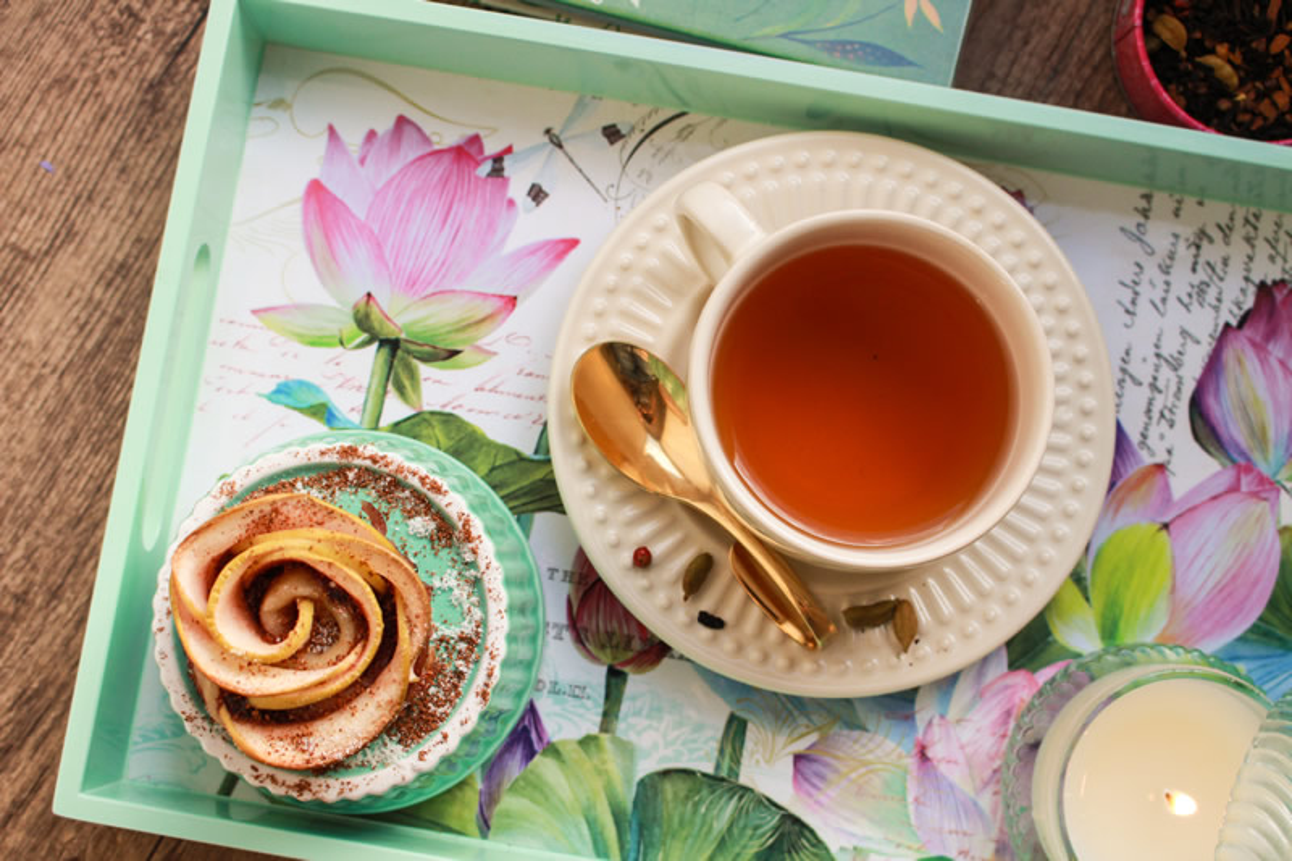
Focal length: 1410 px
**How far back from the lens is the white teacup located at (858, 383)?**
36.7 cm

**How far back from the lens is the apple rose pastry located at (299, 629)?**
36.6 cm

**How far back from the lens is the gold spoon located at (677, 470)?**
38.1 cm

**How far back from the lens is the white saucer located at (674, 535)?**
38.2 cm

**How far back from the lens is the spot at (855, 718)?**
41.5 cm

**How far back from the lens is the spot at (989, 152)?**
41.5 cm

